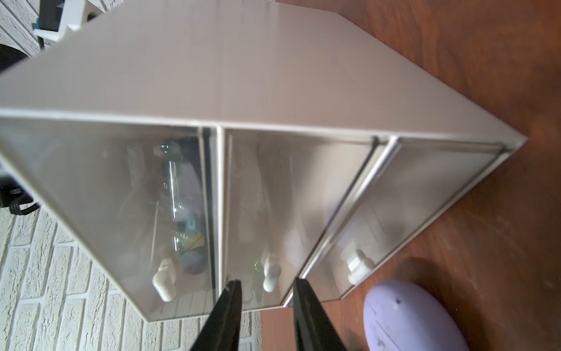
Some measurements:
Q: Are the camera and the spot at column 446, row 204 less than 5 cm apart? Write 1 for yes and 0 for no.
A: 0
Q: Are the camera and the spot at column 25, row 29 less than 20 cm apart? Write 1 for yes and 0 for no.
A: 0
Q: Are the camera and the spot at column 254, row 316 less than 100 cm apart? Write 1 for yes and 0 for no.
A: 1
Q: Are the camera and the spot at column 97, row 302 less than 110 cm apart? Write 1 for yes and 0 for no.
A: 1
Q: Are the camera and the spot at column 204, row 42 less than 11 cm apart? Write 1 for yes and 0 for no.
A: 1
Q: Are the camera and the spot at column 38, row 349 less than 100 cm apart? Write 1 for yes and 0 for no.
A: 1
